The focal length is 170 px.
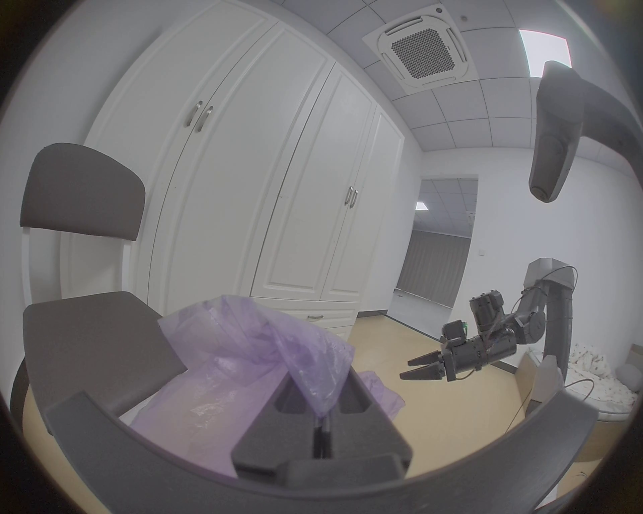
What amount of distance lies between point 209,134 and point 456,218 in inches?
231.70

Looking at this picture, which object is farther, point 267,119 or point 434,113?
point 434,113

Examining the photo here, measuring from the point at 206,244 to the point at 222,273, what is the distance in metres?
0.129

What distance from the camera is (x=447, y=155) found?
2.131m

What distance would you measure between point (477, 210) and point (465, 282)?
979 mm

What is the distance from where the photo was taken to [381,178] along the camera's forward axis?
3.485 ft

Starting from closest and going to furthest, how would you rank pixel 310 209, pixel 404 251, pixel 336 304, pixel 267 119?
pixel 267 119 → pixel 310 209 → pixel 336 304 → pixel 404 251

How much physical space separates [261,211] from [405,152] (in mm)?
2435

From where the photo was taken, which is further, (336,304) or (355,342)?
(355,342)

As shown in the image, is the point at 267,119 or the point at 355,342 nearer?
the point at 267,119

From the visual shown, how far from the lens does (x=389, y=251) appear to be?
2375 mm

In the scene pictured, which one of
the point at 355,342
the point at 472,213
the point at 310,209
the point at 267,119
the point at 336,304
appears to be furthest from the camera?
the point at 472,213

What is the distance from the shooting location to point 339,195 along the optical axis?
2.884ft

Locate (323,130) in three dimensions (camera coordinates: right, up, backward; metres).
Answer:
(0.009, 0.620, -0.728)

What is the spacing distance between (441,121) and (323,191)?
93.18 inches

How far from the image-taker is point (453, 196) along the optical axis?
330.6 centimetres

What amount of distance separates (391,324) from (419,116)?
2.946m

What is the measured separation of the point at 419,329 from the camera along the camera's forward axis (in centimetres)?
223.3

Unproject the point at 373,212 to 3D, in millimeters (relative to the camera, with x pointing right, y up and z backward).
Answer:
(343, 290, -1084)

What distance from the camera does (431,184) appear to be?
3.299 m

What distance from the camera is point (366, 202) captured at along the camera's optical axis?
1.022 m

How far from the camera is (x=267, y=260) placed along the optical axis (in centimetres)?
72.3

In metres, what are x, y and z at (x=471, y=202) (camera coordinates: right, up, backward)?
(3.547, 1.288, -3.171)
